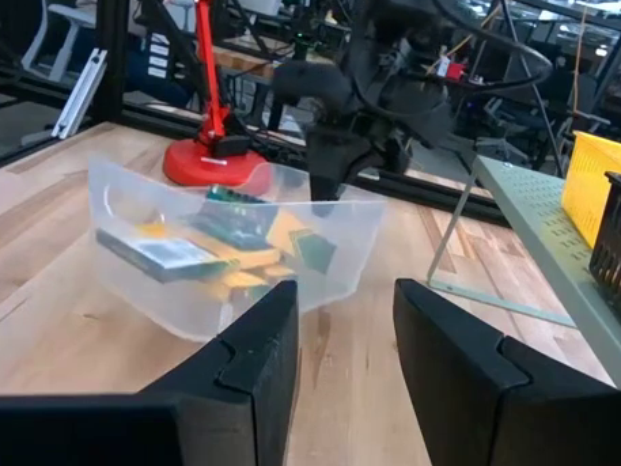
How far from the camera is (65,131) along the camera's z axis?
609 millimetres

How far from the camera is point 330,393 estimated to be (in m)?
0.325

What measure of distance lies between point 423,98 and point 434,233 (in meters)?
0.300

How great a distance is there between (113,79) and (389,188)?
46.0 centimetres

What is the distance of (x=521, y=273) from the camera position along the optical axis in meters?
0.583

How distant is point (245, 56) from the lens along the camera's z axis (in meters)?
1.608

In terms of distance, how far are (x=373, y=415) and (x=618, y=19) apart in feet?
15.818

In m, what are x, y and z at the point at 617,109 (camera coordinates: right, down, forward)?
(2.788, -1.122, 3.931)

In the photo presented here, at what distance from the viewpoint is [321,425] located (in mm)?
299

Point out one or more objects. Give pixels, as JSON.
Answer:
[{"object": "bin", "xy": [222, 260]}]

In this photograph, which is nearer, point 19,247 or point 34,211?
point 19,247

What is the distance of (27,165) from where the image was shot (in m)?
0.509

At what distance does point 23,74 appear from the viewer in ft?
2.316

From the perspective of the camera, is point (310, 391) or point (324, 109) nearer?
point (310, 391)

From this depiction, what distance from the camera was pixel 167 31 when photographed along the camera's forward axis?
2.065ft

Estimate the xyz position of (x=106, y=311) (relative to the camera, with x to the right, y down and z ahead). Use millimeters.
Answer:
(-157, 60, 340)

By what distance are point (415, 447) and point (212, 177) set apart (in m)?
0.387

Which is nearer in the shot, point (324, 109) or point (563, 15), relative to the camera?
point (324, 109)
